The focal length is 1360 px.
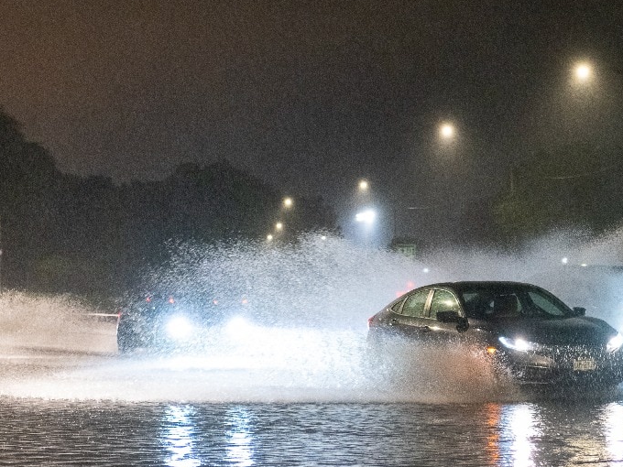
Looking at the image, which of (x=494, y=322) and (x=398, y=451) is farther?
(x=494, y=322)

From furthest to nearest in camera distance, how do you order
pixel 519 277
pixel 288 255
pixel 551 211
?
pixel 288 255
pixel 551 211
pixel 519 277

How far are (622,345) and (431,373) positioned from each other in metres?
2.28

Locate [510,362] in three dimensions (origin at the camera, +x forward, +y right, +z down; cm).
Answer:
(1541, 226, 146)

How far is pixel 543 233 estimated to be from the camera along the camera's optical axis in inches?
2372

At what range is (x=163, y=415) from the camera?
13.9 meters

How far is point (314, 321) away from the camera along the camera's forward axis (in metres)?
37.1

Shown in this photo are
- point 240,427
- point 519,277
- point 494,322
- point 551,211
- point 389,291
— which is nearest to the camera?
point 240,427

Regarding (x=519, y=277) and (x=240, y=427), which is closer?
(x=240, y=427)

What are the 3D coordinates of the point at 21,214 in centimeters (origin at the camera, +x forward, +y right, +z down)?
(7010, -1488, -96)

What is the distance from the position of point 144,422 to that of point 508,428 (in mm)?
3524

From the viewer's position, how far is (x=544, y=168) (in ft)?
228

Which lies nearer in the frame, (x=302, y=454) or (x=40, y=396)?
(x=302, y=454)

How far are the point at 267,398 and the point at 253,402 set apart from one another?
48 cm

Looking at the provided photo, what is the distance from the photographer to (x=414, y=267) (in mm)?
46975

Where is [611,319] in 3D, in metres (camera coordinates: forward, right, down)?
(20.81, 4.60, 1.31)

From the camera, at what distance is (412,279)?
40.9m

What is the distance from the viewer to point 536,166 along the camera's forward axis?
7125cm

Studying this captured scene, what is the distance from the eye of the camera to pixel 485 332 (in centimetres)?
1574

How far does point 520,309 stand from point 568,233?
42.4m

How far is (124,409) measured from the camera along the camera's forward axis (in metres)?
14.5

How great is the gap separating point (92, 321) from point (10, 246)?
94.9ft

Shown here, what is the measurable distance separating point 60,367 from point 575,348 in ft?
33.1
